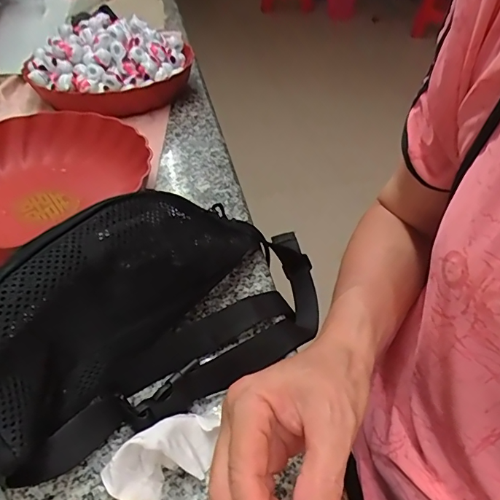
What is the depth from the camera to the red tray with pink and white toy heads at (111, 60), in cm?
64.6
